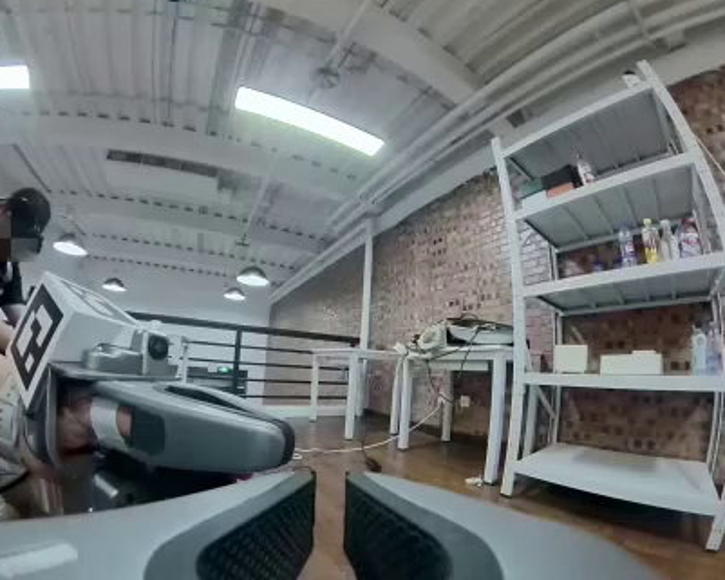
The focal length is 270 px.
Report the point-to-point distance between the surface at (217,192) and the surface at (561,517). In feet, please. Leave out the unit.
12.7
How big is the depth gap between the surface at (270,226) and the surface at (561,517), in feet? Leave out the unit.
10.6
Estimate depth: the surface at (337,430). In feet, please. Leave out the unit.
6.6
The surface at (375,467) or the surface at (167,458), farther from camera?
surface at (375,467)
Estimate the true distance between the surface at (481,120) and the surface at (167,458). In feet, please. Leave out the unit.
8.1
